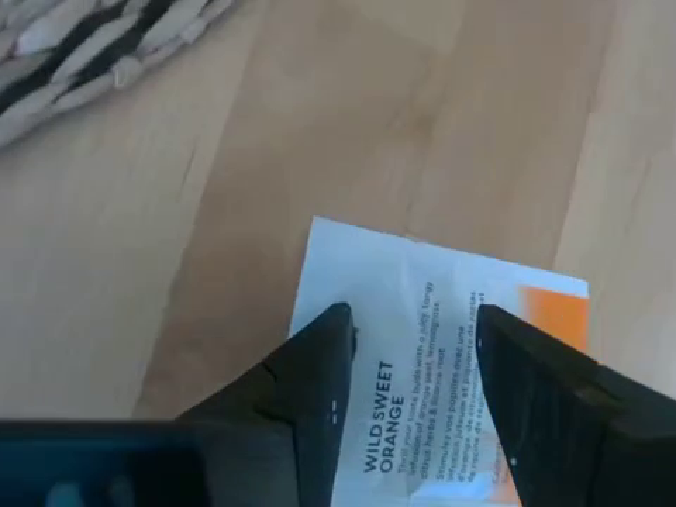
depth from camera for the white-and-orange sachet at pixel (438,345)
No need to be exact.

approximately 11 cm

